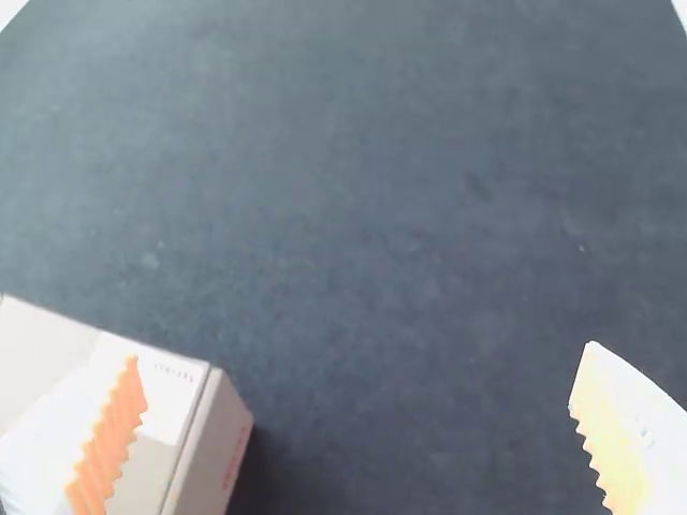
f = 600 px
What is the depth value of the spot at (282, 423), in cm? Format: JSON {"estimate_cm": 37.5}
How far is the spot at (483, 425) from the white label located at (176, 379), in cm? Format: JSON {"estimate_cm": 19.7}
